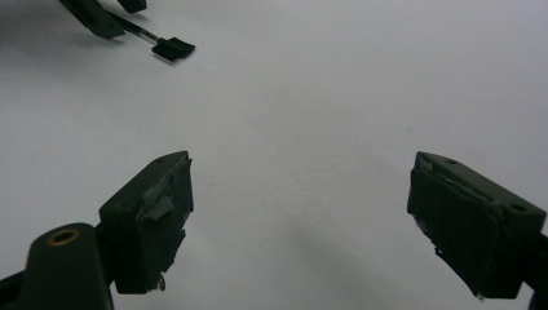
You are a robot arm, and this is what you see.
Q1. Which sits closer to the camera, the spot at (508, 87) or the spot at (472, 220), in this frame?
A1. spot at (472, 220)

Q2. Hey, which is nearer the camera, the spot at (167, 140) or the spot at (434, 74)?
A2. spot at (167, 140)

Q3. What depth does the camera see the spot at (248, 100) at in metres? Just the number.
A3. 0.200

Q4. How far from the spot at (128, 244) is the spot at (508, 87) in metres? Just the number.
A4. 0.266

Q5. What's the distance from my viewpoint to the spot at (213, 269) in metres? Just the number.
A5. 0.144

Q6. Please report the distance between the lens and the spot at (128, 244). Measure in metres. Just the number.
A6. 0.067

